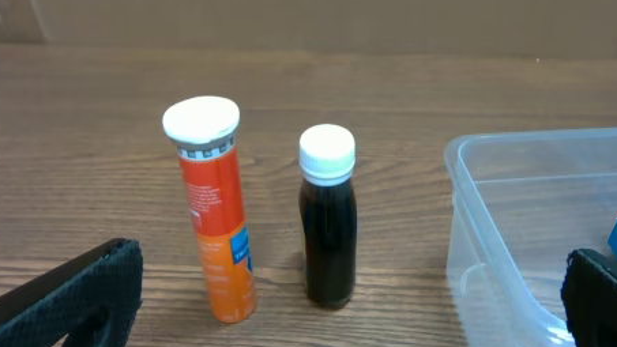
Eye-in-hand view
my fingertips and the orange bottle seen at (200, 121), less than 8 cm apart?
no
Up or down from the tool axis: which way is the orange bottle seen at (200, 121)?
down
